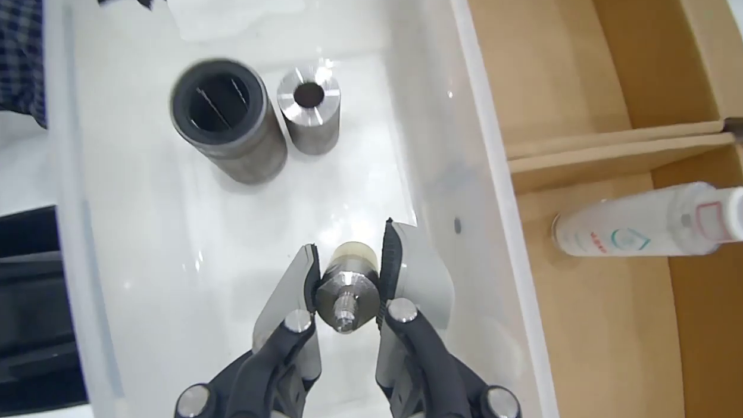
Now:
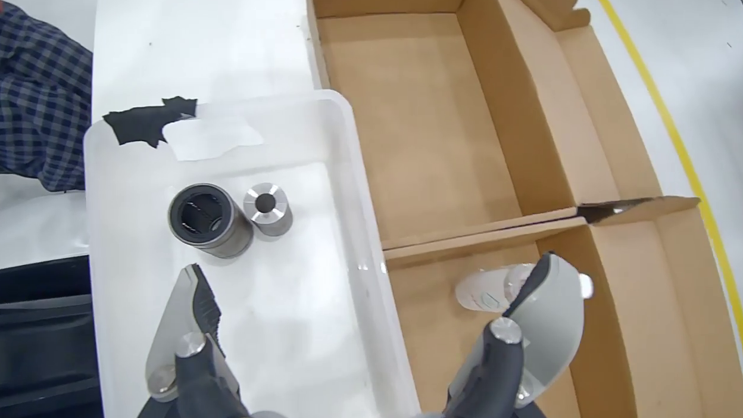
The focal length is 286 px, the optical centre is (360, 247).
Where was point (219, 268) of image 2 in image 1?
[242, 197]
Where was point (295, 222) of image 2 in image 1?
[343, 138]
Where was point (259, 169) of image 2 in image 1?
[294, 60]
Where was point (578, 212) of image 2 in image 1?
[725, 127]
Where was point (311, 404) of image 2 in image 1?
[369, 370]
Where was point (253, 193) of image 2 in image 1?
[292, 79]
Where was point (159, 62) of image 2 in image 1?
out of view
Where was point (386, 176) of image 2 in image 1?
hidden
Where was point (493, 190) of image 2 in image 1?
[600, 102]
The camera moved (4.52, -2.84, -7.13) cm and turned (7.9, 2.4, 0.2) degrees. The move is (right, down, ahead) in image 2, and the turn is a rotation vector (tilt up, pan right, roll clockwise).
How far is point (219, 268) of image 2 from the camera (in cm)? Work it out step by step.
Same point in image 1: (242, 197)
Lens distortion: small
With the camera's turn undone = (242, 197) rotated by (-7.9, -2.4, -0.2) degrees = (229, 237)
Parallax in y = 237 - 268 = -31 px
Pixels from centre = 237 - 247 = -10 px
Depth = (focal length * move down - pixels from centre * move ahead) / parallax = (286 * (-2.84) - (-10) * (-7.13)) / (-31) = (-812.24 - 71.3) / (-31) = -883.54 / (-31) = 28.5 cm
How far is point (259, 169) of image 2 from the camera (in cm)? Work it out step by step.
Same point in image 1: (294, 60)
Lens distortion: small
With the camera's turn undone = (294, 60) rotated by (-7.9, -2.4, -0.2) degrees = (286, 111)
Parallax in y = 111 - 169 = -58 px
Pixels from centre = 111 - 247 = -136 px
Depth = (focal length * move down - pixels from centre * move ahead) / parallax = (286 * (-2.84) - (-136) * (-7.13)) / (-58) = (-812.24 - 969.68) / (-58) = -1781.92 / (-58) = 30.7 cm
